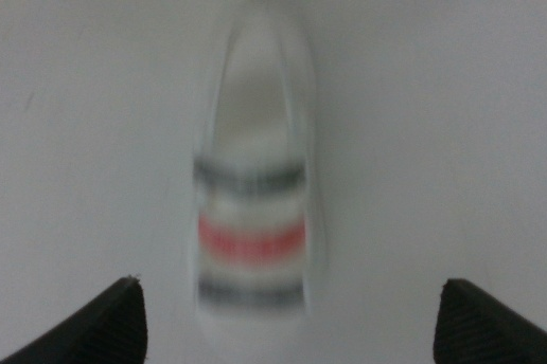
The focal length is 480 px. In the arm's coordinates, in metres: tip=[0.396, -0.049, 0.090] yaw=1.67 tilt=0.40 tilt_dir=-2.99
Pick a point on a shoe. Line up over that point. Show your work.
Shoe: pixel (257, 262)
Spot straight below the gripper: (282, 289)
Offset right in the picture ≈ -0.009 m
Offset up in the picture ≈ 0.010 m
Picture right, in the arm's axes = (cos(yaw), sin(yaw)) = (cos(1.67), sin(1.67)) = (-0.099, 0.995)
Picture up, in the arm's axes = (-sin(yaw), cos(yaw)) = (-0.995, -0.099)
Move = offset right × picture right + offset up × picture up = -0.009 × (-0.099, 0.995) + 0.010 × (-0.995, -0.099) = (-0.009, -0.010) m
New position = tip + move = (0.396, -0.049) + (-0.009, -0.010) = (0.387, -0.059) m
Length of the move = √((-0.009)² + (-0.010)²) = 0.013 m
Lined up already (within 0.02 m)? 0.013 < 0.02, so yes
